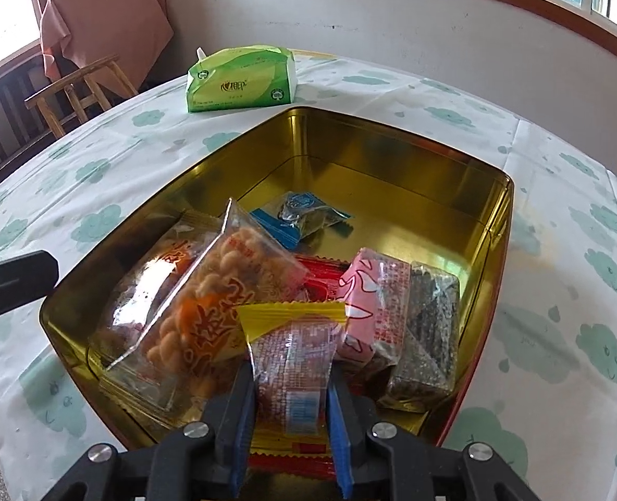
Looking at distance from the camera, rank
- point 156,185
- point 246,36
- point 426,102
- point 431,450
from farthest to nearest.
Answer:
point 246,36
point 426,102
point 156,185
point 431,450

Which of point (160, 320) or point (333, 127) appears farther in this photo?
point (333, 127)

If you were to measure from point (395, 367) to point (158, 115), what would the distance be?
0.43 meters

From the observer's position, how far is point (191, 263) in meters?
0.14

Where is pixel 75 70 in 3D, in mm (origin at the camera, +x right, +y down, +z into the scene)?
(-1522, -1284, 1481)

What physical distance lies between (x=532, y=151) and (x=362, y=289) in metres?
0.35

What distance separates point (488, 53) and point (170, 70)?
212.9cm

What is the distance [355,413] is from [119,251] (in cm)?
14.4

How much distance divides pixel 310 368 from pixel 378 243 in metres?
0.12

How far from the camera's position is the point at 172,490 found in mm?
48

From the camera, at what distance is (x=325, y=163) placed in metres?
0.26

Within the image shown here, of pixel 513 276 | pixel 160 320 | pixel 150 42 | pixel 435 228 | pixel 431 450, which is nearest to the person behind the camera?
pixel 431 450

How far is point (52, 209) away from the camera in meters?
0.26

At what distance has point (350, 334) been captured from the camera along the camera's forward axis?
0.11 metres

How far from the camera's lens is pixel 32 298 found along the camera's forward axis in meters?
0.09

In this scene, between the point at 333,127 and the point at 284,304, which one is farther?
the point at 333,127

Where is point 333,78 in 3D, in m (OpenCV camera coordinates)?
(0.042, -0.268, 0.447)

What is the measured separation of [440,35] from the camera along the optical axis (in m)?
0.88

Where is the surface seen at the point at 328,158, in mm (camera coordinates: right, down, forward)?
(17, -77, 260)

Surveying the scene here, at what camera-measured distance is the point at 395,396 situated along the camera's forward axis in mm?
111

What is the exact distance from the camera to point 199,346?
0.11 metres

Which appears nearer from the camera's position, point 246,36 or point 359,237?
point 359,237

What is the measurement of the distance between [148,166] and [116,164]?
5.2 cm
